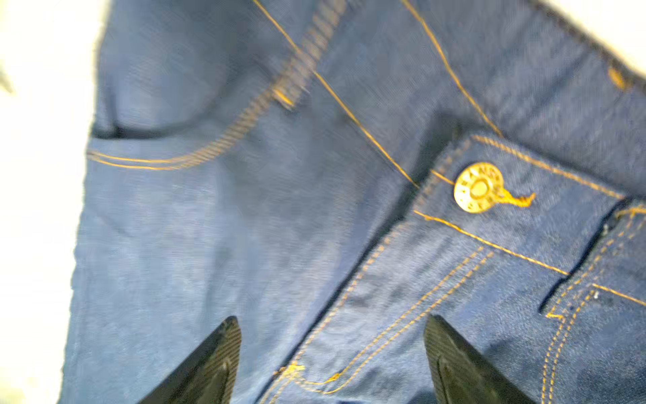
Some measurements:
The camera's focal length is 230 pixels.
Of the point at 275,279 and the point at 439,16, the one farther from the camera is the point at 275,279.
In camera coordinates, the point at 81,363 has a depth of 25cm.
Between the brass button at 478,187 and the point at 119,388, the more distant from the lens is the point at 119,388.
The distance from the camera to the point at 538,122 comes out to 9cm.
Measured in 3D, the distance from the brass button at 478,187 to the point at 538,122 is 3cm.
Of the point at 199,164 and the point at 424,58, the one farther from the camera is the point at 199,164.
